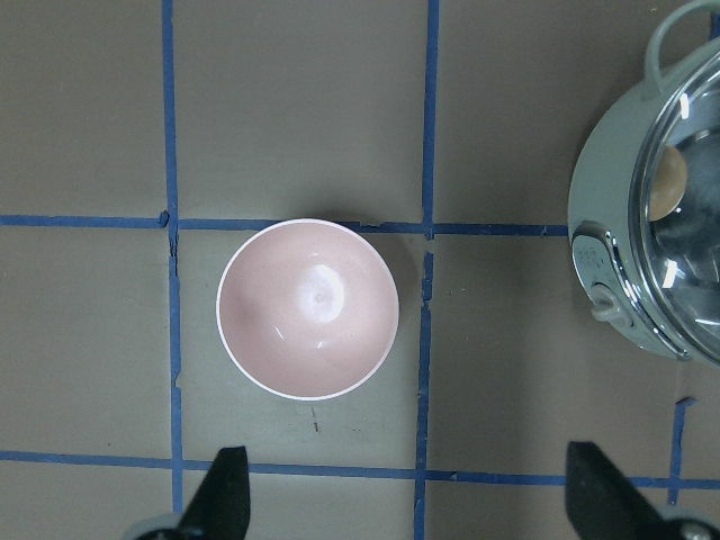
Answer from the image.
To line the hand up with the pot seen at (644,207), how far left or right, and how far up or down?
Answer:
7 in to the right; 3 in up
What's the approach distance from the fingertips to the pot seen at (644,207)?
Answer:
8 in
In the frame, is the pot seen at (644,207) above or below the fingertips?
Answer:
above
